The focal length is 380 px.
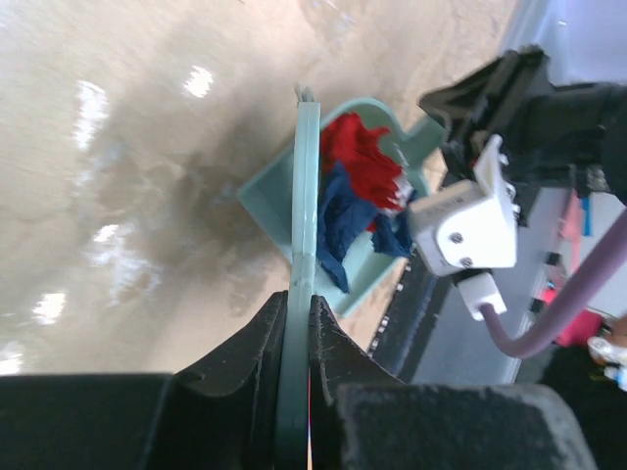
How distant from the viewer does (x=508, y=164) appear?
0.217 metres

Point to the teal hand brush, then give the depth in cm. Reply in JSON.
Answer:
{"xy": [306, 176], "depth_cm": 15.3}

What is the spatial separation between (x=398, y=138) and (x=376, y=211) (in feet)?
0.216

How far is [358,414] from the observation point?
32mm

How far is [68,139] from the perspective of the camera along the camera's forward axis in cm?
18.3

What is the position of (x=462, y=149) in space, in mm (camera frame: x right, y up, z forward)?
(84, 52, 224)

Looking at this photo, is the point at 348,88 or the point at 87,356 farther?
the point at 348,88

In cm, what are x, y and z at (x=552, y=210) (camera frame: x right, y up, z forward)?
(48.6, 5.9, 79.2)

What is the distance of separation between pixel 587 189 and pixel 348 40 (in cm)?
20.4

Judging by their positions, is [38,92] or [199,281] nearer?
[38,92]

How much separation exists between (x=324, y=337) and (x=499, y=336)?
10.5 centimetres

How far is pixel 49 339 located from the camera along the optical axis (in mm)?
193

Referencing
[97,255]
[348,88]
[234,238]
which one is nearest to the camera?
[97,255]

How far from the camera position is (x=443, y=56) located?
0.406 meters

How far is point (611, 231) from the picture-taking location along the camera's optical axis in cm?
9.1

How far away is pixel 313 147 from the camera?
15.5 centimetres

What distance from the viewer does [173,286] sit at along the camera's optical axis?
0.237m

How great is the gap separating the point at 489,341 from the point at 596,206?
58.4cm
